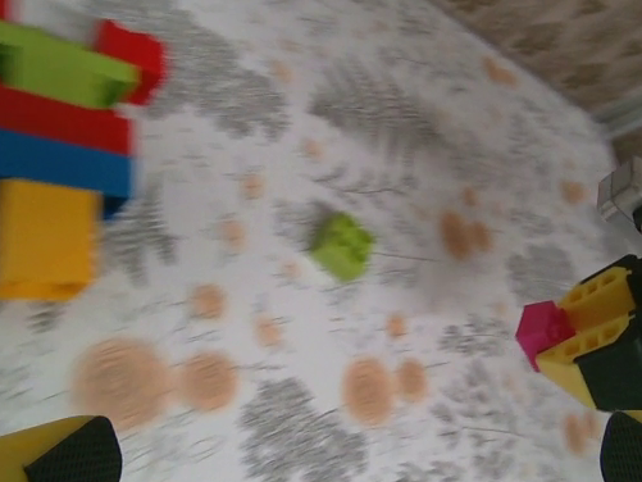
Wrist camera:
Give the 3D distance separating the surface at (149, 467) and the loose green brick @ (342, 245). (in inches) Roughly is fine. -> 6
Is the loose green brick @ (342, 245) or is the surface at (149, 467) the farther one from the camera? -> loose green brick @ (342, 245)
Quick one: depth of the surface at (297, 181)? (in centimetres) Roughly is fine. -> 32
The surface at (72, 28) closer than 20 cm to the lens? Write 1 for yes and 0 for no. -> 0
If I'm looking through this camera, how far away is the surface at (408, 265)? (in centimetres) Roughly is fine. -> 37
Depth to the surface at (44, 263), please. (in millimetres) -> 187
